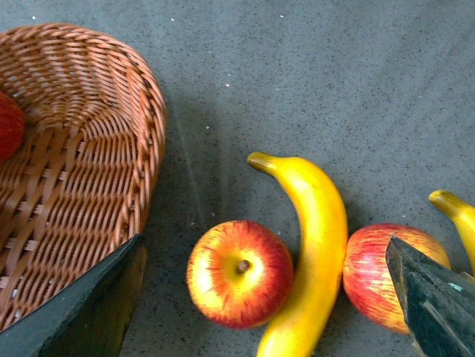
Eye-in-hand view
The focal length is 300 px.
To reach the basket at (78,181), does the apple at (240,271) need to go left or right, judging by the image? left
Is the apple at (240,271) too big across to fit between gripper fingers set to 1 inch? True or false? true
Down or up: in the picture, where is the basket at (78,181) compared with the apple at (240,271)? up
